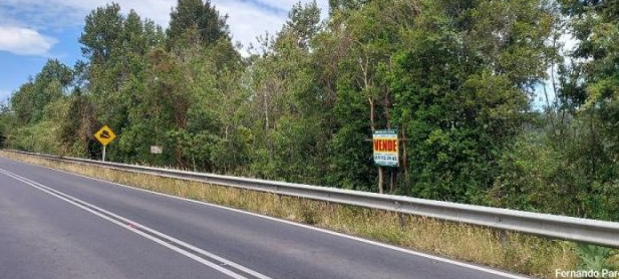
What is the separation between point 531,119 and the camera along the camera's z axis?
40.0ft

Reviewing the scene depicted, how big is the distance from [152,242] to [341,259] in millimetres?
3324

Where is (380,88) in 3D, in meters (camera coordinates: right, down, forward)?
(2.03, -1.45, 15.52)

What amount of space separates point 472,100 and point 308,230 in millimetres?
4935

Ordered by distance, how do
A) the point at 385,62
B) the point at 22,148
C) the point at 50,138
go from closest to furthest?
the point at 385,62 < the point at 50,138 < the point at 22,148

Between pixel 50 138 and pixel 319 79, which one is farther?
pixel 50 138

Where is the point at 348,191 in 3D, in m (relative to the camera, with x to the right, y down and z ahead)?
(0.82, 1.08, 11.37)

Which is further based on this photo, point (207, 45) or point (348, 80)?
point (207, 45)

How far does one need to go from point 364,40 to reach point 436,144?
472 centimetres

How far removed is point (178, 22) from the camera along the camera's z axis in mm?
54748

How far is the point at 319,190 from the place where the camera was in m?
12.1

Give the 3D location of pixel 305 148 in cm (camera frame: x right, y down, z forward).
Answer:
(-14, 29, 1864)

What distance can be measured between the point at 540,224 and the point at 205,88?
2002cm

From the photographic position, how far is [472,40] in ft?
41.2

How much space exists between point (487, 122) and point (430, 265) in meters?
6.14

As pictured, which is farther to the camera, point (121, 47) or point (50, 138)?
point (121, 47)

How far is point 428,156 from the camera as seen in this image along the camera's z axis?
13.7 meters

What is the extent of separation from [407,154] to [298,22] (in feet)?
89.3

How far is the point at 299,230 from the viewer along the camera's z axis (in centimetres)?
1057

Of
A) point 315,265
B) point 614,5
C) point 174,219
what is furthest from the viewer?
point 174,219

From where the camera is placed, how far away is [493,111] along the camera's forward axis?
1201cm

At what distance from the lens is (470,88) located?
12.6m

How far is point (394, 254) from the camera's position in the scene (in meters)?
8.21
